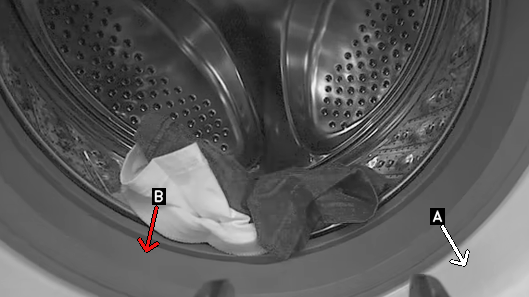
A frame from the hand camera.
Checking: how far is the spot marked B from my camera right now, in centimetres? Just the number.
29.3
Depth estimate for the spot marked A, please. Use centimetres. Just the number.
28.1
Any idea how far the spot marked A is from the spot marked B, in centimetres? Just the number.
20.8
